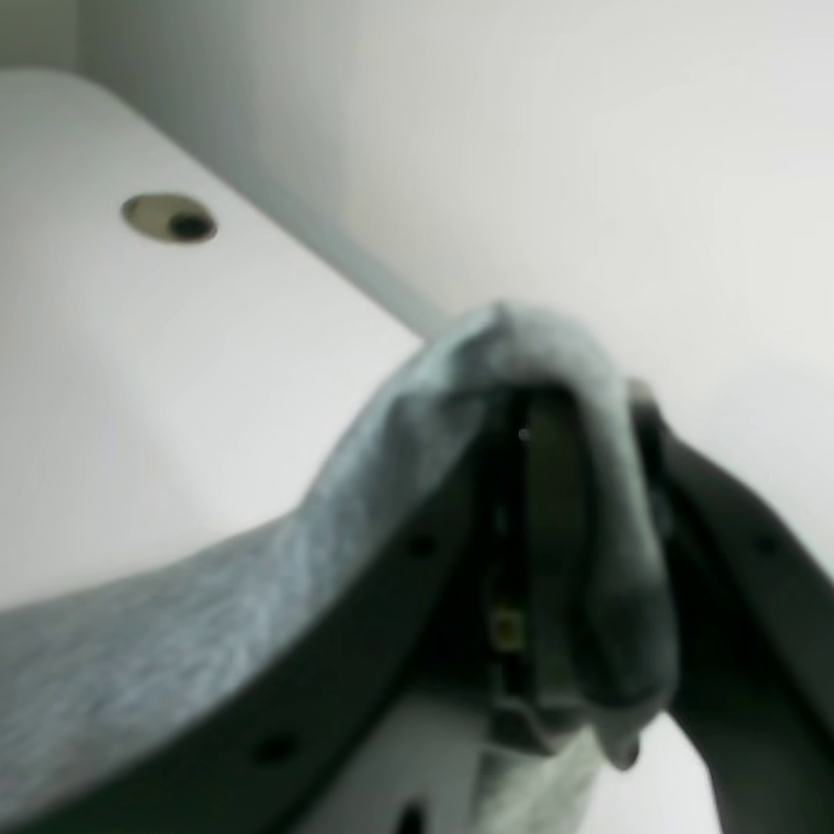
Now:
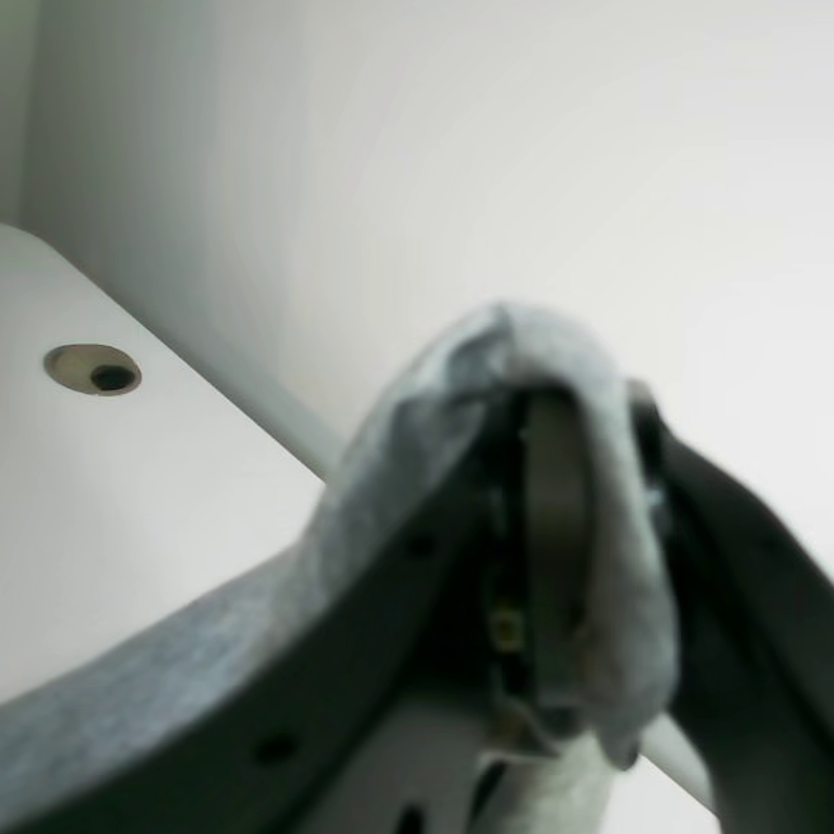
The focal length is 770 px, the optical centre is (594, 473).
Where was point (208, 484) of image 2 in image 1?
[291, 332]
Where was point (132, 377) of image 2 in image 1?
[208, 227]
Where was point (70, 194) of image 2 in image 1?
[127, 44]
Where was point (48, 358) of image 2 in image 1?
[125, 206]
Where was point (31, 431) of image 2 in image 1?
[113, 278]
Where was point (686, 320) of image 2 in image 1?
[794, 127]
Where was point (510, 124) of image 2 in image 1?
out of view
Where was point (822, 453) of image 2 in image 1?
out of view
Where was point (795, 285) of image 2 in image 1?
out of view
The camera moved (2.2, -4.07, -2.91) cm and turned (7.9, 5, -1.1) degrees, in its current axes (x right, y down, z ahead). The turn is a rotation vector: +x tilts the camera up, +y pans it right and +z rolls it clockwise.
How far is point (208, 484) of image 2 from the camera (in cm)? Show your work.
Same point in image 1: (291, 332)
Lens distortion: small
Corrected for the turn = (291, 332) rotated by (-7.9, -5, 1.1) degrees = (218, 430)
Shift in y = 430 - 484 = -54 px
Pixels from centre = 430 - 473 = -43 px
Depth = (focal length × move down - pixels from centre × move ahead) / shift = (770 × (-4.07) - (-43) × (-2.91)) / (-54) = (-3133.9 - 125.13) / (-54) = -3259.03 / (-54) = 60.4 cm
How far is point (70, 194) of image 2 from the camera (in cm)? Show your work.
Same point in image 1: (127, 44)
Lens distortion: small
Corrected for the turn = (127, 44) rotated by (-7.9, -5, 1.1) degrees = (73, 145)
Shift in y = 145 - 194 = -49 px
Pixels from centre = 145 - 473 = -328 px
Depth = (focal length × move down - pixels from centre × move ahead) / shift = (770 × (-4.07) - (-328) × (-2.91)) / (-49) = (-3133.9 - 954.48) / (-49) = -4088.38 / (-49) = 83.4 cm
